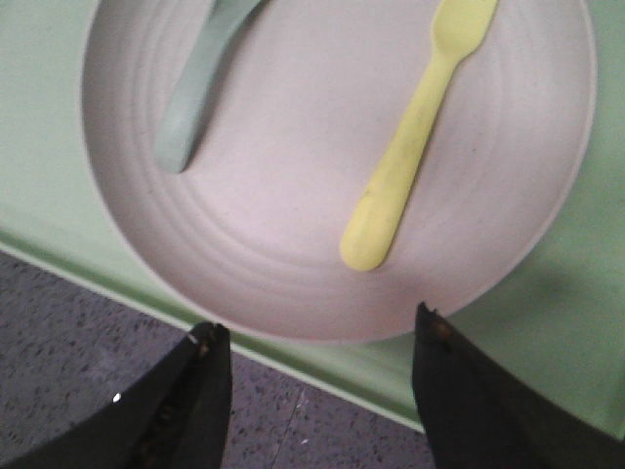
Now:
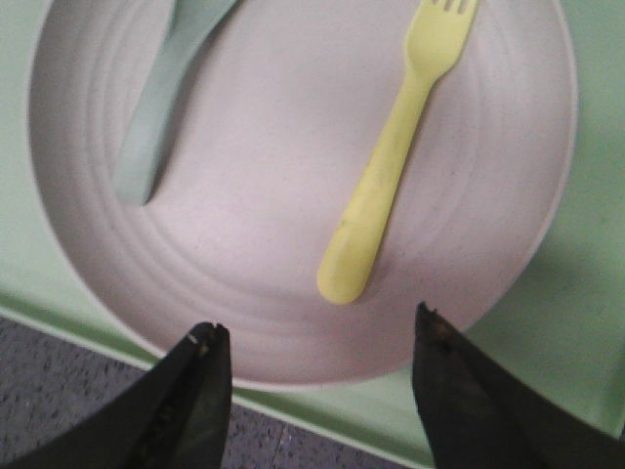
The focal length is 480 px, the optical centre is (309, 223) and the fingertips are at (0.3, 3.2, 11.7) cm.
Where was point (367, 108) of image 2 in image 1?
[394, 86]
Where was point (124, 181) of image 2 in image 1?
[164, 147]
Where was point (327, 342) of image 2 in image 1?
[347, 304]
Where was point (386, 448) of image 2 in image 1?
[402, 413]
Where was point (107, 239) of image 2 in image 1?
[146, 202]
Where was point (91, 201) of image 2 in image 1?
[132, 167]
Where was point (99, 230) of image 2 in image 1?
[138, 192]
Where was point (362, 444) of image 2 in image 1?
[379, 407]
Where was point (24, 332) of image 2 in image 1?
[64, 287]
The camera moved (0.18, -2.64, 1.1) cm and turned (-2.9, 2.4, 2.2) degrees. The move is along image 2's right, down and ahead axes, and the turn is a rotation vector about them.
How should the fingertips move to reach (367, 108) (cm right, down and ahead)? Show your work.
In image 1: (394, 86)
Lens distortion: small
Corrected for the turn = (394, 86) rotated by (2.9, -2.4, -2.2) degrees = (369, 57)
Disparity in y = 57 − 108 = -51 px
Pixels from centre = 57 − 223 = -166 px
Depth = (focal length × move down − pixels from centre × move ahead) ÷ disparity = (480 × (-2.64) − (-166) × 1.1) ÷ (-51) = (-1267.2 − (-182.6)) ÷ (-51) = -1084.6 ÷ (-51) = 21.3 cm
Right of the camera = (x − centre x) × depth ÷ focal length = (367 − 309) × 21.3 ÷ 480 = 2.6 cm
Down from the camera = (y − centre y) × depth ÷ focal length = (108 − 223) × 21.3 ÷ 480 = -5.1 cm
Offset = (right, down, depth) − fingertips = (2.6, -5.1, 21.3) − (0.3, 3.2, 11.7) = (2.3, -8.3, 9.6) cm
Would closing now pinch that exact spot? no
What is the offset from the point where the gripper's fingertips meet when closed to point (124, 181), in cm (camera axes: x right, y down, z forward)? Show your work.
In image 1: (164, 147)
Lens distortion: small
Corrected for the turn = (164, 147) rotated by (2.9, -2.4, -2.2) degrees = (137, 127)
Disparity in y = 127 − 181 = -54 px
Pixels from centre = 127 − 223 = -96 px
Depth = (focal length × move down − pixels from centre × move ahead) ÷ disparity = (480 × (-2.64) − (-96) × 1.1) ÷ (-54) = (-1267.2 − (-105.6)) ÷ (-54) = -1161.6 ÷ (-54) = 21.5 cm
Right of the camera = (x − centre x) × depth ÷ focal length = (124 − 309) × 21.5 ÷ 480 = -8.3 cm
Down from the camera = (y − centre y) × depth ÷ focal length = (181 − 223) × 21.5 ÷ 480 = -1.9 cm
Offset = (right, down, depth) − fingertips = (-8.3, -1.9, 21.5) − (0.3, 3.2, 11.7) = (-8.6, -5.1, 9.8) cm
Would closing now pinch that exact spot? no
